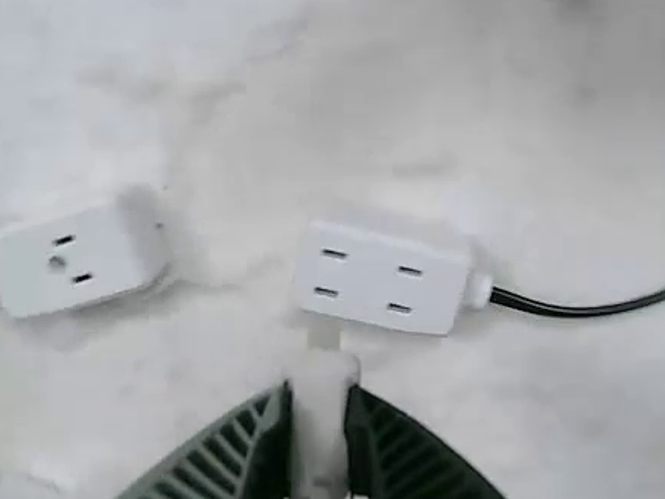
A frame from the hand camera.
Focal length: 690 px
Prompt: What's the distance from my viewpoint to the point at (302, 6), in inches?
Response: Around 7.2 in

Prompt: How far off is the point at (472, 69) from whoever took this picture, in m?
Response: Around 0.190 m

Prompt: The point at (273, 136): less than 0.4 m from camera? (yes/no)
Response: Yes

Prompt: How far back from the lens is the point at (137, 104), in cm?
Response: Around 19.1 cm

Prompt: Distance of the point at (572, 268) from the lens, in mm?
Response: Around 210 mm

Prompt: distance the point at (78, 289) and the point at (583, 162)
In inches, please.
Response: Around 5.9 in

